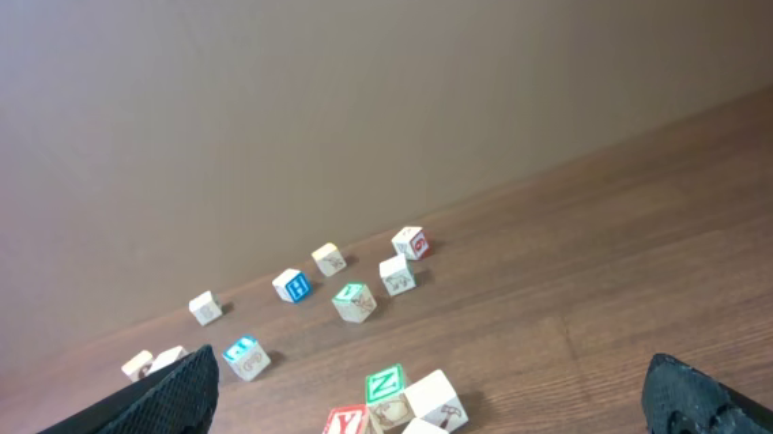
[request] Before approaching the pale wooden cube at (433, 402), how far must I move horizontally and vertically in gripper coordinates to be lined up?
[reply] 0.1 cm to the right, then 16.9 cm down
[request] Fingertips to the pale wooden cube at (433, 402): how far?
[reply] Roughly 22.4 cm
